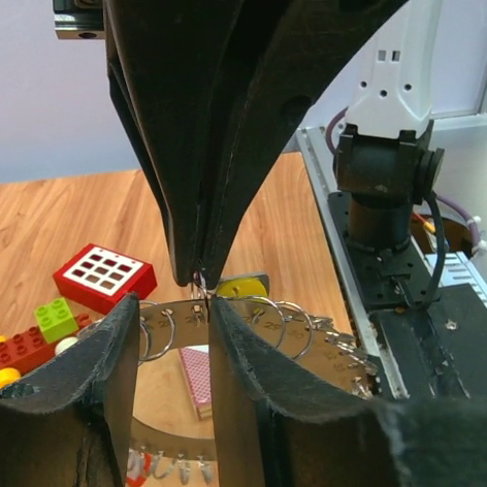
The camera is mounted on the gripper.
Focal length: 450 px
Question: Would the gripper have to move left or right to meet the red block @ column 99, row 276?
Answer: That's left.

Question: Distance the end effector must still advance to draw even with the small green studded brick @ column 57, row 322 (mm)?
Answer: Roughly 131 millimeters ahead of the tips.

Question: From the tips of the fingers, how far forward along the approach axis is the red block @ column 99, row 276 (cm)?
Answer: Approx. 20 centimeters.

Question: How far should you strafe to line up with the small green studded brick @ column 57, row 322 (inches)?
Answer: Should be 4 inches left.

